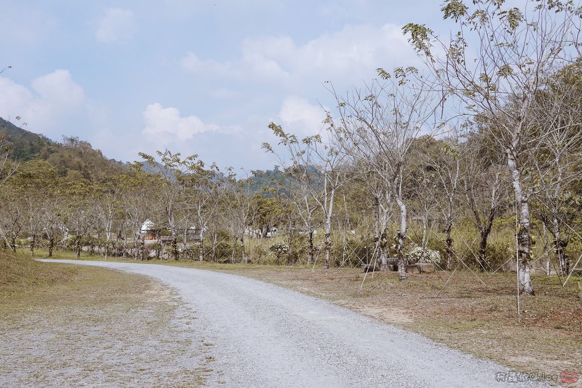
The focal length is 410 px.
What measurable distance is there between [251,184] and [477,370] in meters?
32.1

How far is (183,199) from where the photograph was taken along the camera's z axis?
37312mm

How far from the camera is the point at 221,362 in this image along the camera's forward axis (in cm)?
643

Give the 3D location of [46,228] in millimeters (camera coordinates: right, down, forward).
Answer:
(-24380, 3398, 40625)

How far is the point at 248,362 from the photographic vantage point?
20.9ft

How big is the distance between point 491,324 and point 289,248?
22.5m

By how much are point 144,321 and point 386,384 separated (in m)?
6.52

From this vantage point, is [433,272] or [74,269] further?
[74,269]

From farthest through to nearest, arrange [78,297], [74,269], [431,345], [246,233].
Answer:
1. [246,233]
2. [74,269]
3. [78,297]
4. [431,345]

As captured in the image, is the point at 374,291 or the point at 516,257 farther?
the point at 374,291

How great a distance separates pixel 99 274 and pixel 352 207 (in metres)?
20.0

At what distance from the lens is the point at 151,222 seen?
168 feet

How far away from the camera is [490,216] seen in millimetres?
18875

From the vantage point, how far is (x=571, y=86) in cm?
1224

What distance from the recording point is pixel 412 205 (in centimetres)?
2877

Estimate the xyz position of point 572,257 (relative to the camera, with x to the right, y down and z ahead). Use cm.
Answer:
(1290, 292, 1867)

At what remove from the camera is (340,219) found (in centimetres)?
3438

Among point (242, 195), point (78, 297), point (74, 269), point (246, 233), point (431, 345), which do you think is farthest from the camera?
point (246, 233)

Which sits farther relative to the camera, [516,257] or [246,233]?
[246,233]

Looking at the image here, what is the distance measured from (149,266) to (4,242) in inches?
619

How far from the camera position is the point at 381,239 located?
58.7 feet

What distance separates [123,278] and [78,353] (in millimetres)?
13010

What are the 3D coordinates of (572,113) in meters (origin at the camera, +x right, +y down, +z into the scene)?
(8.69, -2.49, 12.58)
